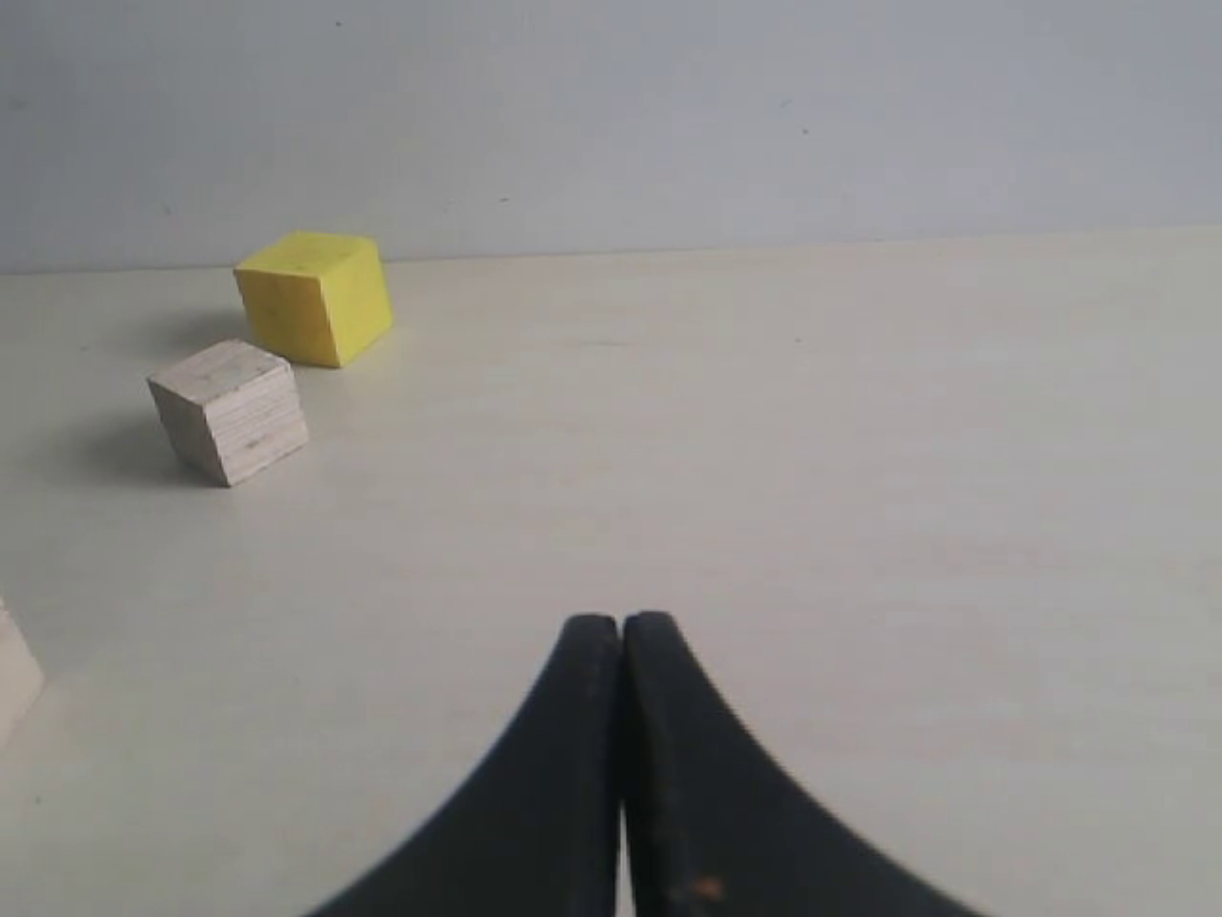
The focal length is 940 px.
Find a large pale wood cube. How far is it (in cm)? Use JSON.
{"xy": [226, 402], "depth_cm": 45.6}
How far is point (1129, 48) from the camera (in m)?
0.59
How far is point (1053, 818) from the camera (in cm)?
29.7
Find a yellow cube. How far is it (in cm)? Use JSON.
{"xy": [316, 297], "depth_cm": 54.5}
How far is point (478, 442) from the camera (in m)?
0.49
